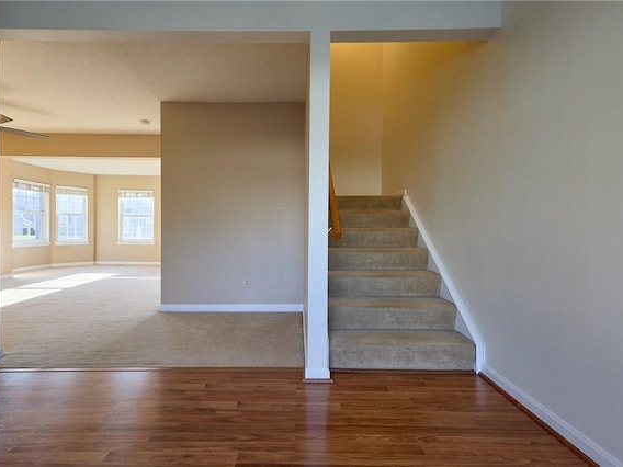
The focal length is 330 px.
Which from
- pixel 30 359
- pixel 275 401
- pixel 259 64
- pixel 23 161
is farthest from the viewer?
pixel 23 161

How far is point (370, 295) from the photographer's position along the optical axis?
285cm

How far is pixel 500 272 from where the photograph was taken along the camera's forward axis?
6.64 feet

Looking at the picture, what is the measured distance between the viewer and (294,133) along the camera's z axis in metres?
4.10

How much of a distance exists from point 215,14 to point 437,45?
195cm

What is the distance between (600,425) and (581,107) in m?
1.38

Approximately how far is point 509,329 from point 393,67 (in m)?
3.67

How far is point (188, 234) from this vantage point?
412 cm

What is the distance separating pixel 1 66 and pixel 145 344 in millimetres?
2987

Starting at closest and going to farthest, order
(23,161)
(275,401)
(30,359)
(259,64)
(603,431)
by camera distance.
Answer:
1. (603,431)
2. (275,401)
3. (30,359)
4. (259,64)
5. (23,161)

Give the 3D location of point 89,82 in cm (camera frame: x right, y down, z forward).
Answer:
(-231, -157, 351)

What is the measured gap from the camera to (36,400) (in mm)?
1949

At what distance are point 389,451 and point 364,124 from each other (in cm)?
434

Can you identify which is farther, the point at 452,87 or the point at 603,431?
the point at 452,87

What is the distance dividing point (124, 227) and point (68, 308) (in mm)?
5744

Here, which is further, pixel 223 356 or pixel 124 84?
pixel 124 84

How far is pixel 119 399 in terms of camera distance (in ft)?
6.36

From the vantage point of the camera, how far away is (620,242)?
49.6 inches

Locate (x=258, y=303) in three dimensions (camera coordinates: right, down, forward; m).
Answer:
(-0.65, 0.86, 4.09)

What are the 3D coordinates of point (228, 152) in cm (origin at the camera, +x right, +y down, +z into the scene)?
(-102, -100, 412)

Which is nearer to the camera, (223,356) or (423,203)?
(223,356)

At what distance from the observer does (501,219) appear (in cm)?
202

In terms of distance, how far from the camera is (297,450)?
1.50 meters
